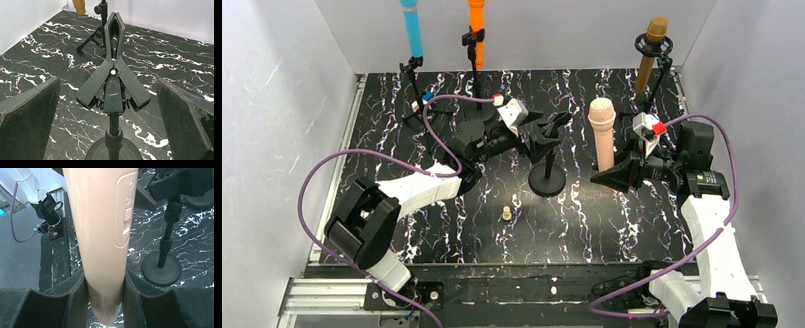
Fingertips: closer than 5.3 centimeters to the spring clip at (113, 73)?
Yes
